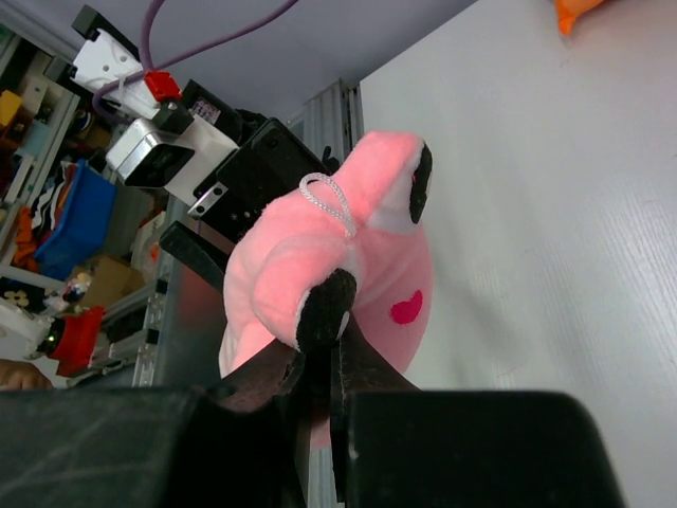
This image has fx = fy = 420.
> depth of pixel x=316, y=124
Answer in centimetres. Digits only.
78.4
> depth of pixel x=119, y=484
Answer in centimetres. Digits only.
3.0
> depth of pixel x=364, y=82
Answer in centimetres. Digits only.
73.9
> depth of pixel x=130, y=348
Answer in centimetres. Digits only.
87.5
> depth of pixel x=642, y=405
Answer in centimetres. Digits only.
33.1
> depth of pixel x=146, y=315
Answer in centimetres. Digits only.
89.8
